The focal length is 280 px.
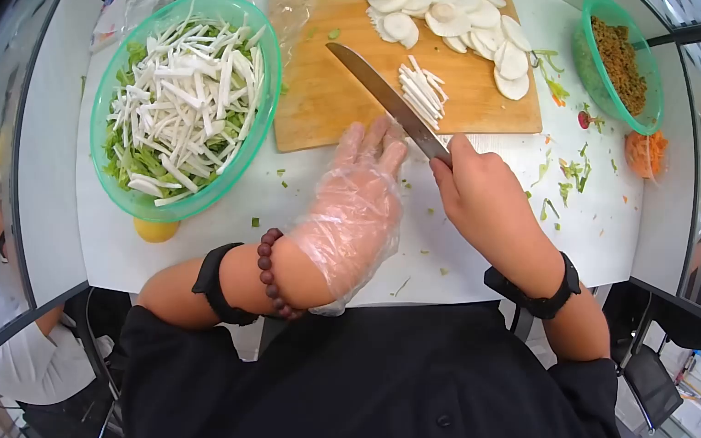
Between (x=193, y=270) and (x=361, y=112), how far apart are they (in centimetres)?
22.1

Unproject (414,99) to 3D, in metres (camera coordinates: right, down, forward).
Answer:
(0.064, -0.125, 0.269)

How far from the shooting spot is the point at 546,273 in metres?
0.20

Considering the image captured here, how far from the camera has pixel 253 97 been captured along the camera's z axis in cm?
22.1

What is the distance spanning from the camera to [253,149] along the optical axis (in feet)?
0.72

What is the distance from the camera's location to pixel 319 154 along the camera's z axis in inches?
11.58

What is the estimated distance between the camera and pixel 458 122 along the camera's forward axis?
0.28 metres

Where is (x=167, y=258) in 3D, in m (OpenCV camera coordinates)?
(-0.224, 0.044, 0.287)

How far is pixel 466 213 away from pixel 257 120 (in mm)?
192

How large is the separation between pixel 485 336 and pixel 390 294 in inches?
5.20

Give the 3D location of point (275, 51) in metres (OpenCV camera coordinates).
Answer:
(-0.067, -0.144, 0.206)

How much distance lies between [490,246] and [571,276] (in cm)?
9.5

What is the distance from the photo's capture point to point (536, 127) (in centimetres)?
28.2

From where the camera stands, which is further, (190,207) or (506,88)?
(506,88)

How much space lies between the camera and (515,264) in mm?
205

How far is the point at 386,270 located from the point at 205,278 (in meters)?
0.20

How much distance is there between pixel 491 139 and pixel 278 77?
9.69 inches

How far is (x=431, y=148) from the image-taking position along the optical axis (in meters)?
0.27

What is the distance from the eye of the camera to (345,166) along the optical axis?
0.760 ft
